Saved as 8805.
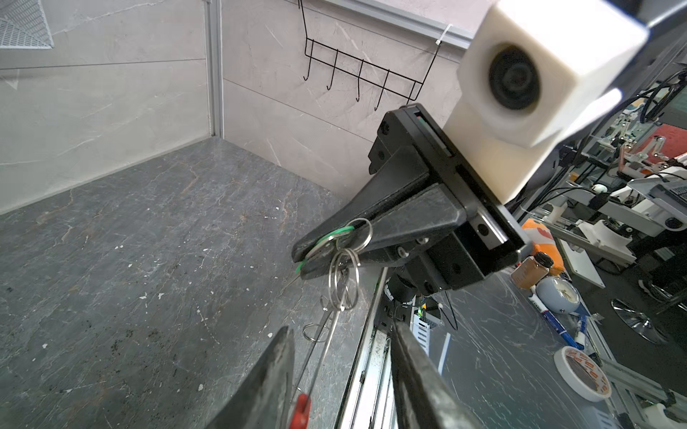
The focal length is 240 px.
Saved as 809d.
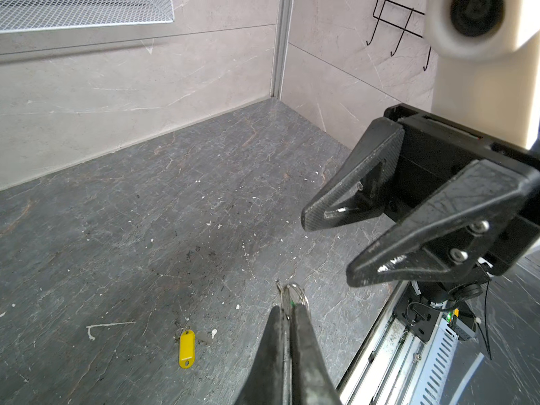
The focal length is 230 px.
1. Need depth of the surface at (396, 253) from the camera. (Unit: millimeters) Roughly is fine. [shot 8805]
roughly 146 millimeters
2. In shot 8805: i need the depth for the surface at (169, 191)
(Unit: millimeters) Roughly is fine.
roughly 612 millimeters
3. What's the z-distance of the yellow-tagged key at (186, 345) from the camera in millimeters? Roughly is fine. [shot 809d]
roughly 384 millimeters
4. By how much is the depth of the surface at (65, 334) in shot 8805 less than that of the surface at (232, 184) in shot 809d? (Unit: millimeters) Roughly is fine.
255 millimeters
